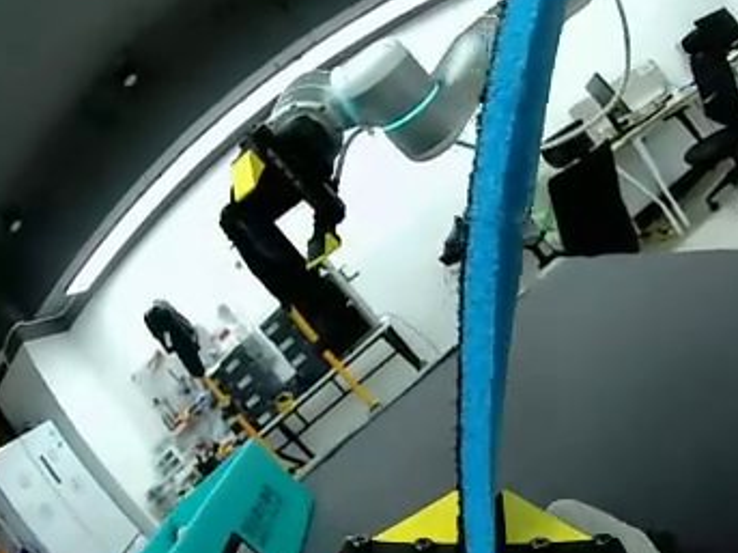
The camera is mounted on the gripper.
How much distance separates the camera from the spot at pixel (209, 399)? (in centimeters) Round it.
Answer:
332 cm
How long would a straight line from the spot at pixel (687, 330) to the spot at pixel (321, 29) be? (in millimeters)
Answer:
3204 mm
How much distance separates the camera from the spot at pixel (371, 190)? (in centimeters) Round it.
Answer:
320 cm
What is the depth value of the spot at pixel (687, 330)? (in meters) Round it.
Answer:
0.35 m
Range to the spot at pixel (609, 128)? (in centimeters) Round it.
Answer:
283 cm
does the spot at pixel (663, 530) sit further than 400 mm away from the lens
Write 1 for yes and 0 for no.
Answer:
0
